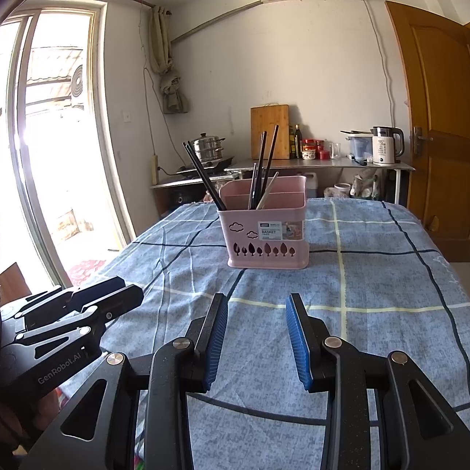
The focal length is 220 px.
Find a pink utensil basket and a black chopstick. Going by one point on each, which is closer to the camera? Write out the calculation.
Pink utensil basket: pixel (265, 238), depth ≈ 37.4 cm
Black chopstick: pixel (196, 163), depth ≈ 33.2 cm
Compare the depths: 33.2 < 37.4
Closer to the camera: black chopstick
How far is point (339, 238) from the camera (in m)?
0.450
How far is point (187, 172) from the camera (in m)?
1.497
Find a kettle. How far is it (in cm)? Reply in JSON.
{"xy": [382, 142], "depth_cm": 104.4}
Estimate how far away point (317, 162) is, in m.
1.400
